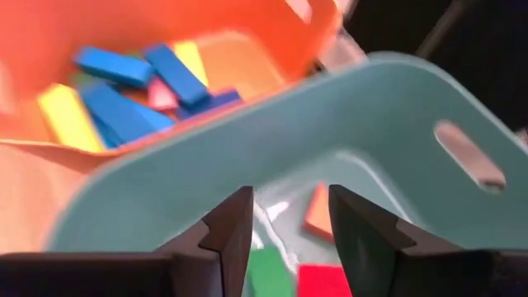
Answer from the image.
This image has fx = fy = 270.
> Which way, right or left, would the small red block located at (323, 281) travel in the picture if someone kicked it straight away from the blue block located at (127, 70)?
right
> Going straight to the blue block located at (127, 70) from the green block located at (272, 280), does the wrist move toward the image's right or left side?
left
